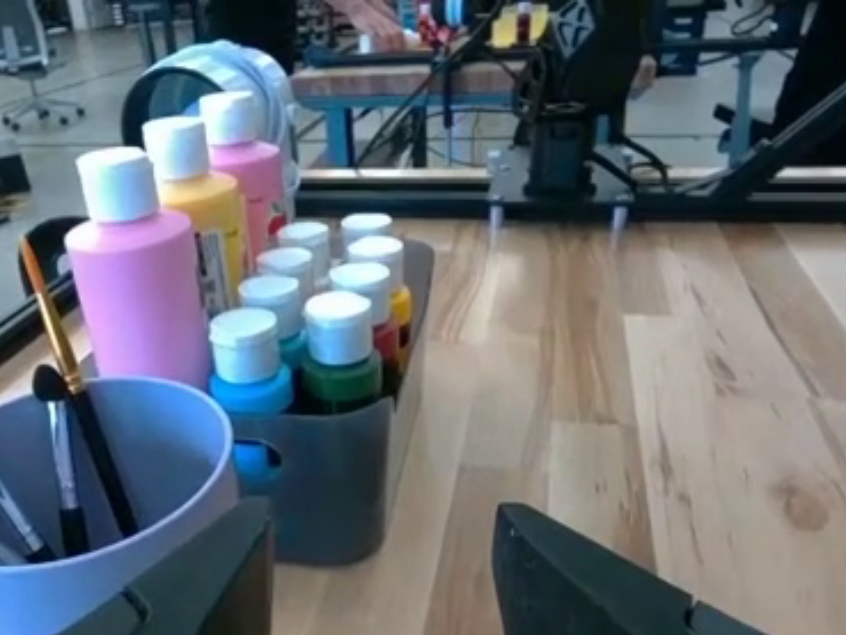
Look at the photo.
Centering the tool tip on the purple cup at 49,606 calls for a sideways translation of 64 millimetres to the left.
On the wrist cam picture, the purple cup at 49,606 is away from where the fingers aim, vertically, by 28 millimetres down.
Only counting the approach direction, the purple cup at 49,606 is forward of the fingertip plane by 27 millimetres.
